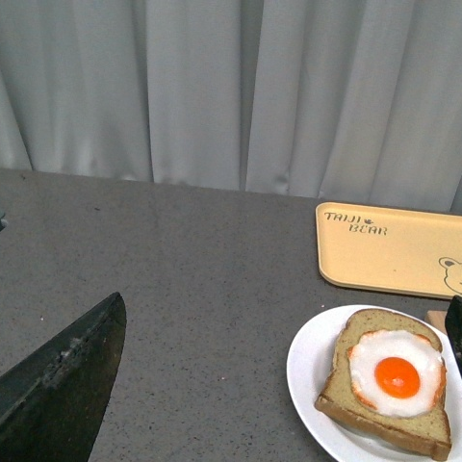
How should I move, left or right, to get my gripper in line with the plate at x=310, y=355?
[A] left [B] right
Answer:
B
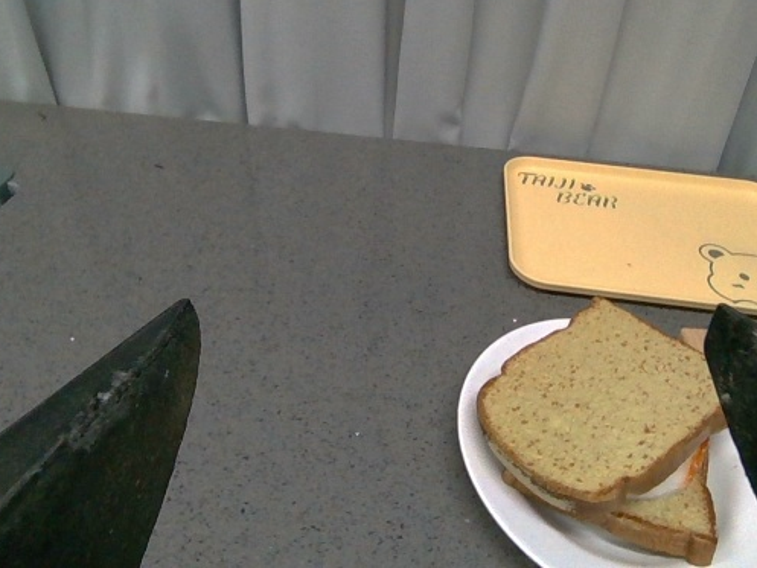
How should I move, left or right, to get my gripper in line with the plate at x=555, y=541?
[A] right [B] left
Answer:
A
